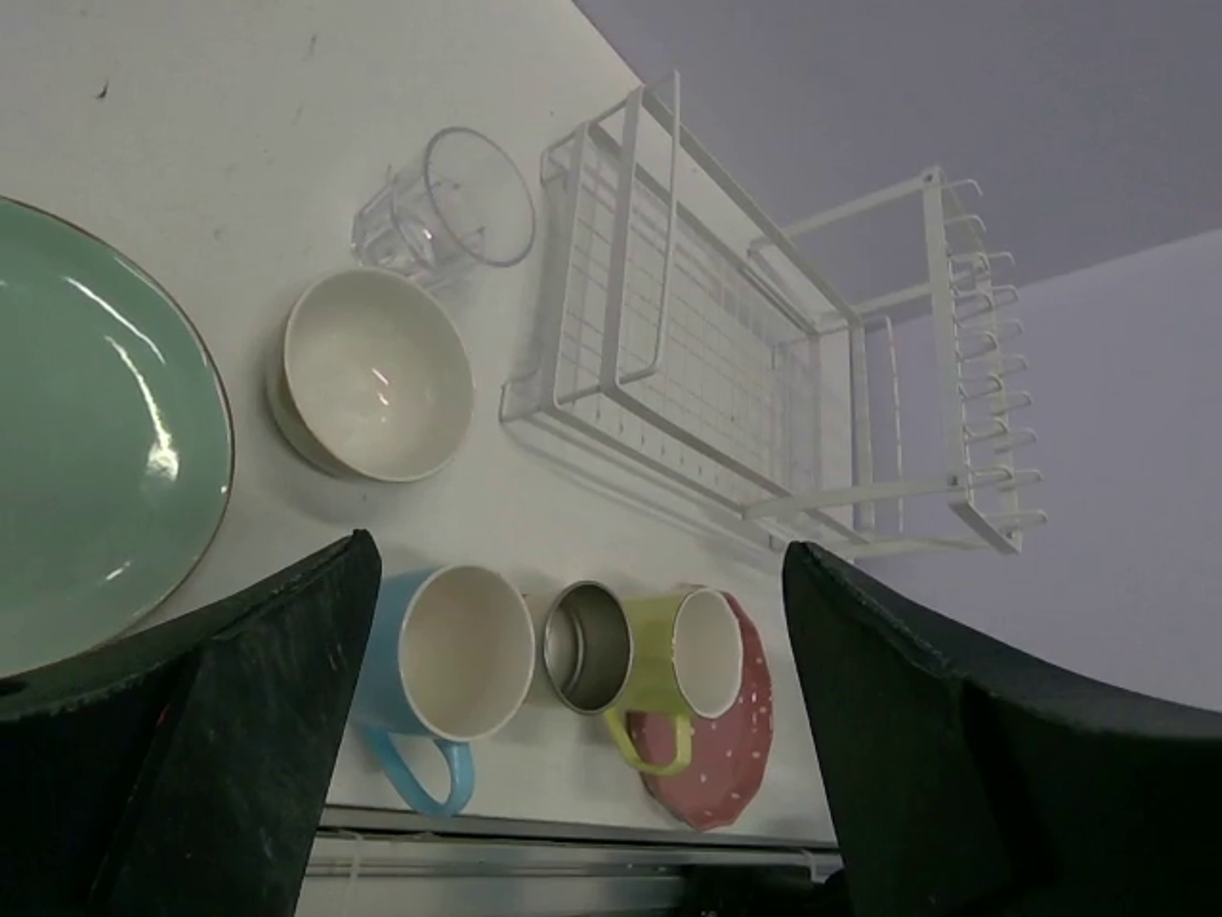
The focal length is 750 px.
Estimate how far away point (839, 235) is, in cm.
95.5
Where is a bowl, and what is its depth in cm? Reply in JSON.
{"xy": [371, 390], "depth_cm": 45.5}
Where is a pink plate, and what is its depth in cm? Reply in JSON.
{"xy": [711, 793], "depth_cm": 62.6}
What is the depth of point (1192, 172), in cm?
80.0
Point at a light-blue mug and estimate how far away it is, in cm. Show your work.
Position in the image: (447, 669)
Opposite edges: (413, 807), (472, 566)
Size in the image = sqrt((472 - 413)**2 + (807 - 566)**2) = 248 px
True size ~ 11.9 cm
Depth = focal length * true size / size in the image = 750 * 11.9 / 248 = 36.0 cm
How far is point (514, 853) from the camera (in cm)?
47.3
